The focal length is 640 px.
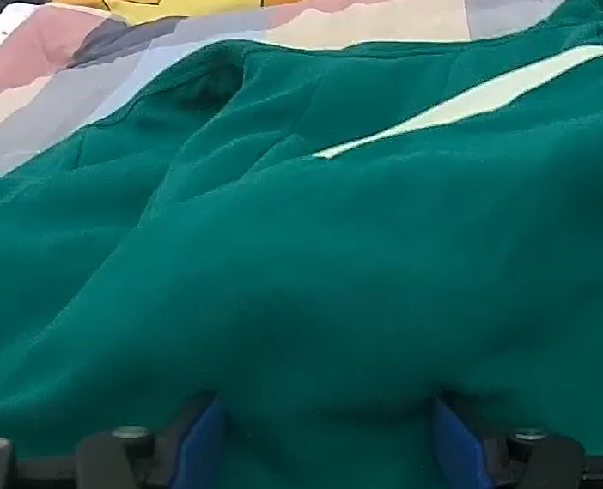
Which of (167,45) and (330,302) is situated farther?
(167,45)

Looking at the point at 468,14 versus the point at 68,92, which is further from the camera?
the point at 68,92

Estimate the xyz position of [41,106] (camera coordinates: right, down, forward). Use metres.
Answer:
(-0.320, -0.170, 0.726)

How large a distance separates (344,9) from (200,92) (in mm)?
307

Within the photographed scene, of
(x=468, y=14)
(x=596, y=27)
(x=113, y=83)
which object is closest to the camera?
(x=596, y=27)

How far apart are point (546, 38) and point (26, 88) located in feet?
2.44

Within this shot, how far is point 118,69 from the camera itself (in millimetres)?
756

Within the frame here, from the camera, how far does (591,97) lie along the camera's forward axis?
0.23 metres

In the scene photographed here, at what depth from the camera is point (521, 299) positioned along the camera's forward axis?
160mm

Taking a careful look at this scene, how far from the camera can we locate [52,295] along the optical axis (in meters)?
0.27

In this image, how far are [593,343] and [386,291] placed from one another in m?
0.06

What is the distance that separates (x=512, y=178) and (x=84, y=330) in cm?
13.1

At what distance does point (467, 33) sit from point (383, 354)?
0.49 metres

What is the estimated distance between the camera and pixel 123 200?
33.5cm

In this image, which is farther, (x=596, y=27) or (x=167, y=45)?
(x=167, y=45)

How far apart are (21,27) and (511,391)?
1023mm

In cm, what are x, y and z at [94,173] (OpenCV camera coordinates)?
(-12.1, -4.2, 35.7)

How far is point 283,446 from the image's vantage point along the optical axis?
151 millimetres

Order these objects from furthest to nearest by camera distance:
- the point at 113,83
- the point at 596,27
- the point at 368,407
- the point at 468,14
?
the point at 113,83
the point at 468,14
the point at 596,27
the point at 368,407

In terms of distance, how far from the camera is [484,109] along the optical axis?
9.43 inches

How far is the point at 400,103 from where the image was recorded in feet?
1.03

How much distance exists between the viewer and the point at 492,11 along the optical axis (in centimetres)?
59.7

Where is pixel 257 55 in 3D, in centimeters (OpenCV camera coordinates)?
(-2.9, -12.4, 40.4)
